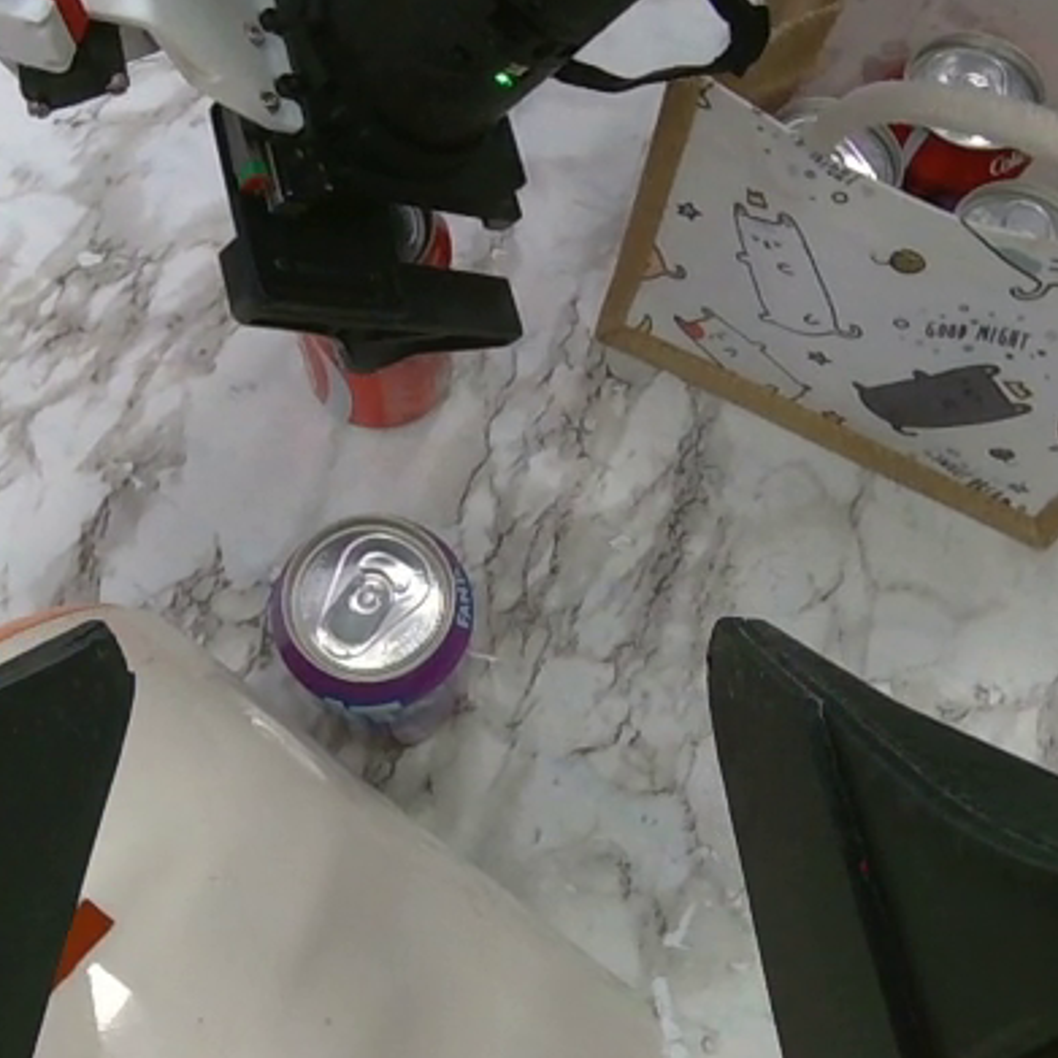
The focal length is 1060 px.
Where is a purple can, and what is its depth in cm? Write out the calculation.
Pixel: (372, 631)
Endpoints: (279, 573), (464, 657)
Size in the image = √((464 - 279)² + (657 - 573)²) = 203 px
Actual size ≈ 6.4 cm
Depth = focal length · actual size / size in the image = 1060 · 6.4 / 203 = 33.4 cm
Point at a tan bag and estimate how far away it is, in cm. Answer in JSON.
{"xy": [891, 350], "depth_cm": 39.5}
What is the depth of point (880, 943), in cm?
9.0
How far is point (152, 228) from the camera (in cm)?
50.7
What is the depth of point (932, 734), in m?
0.098
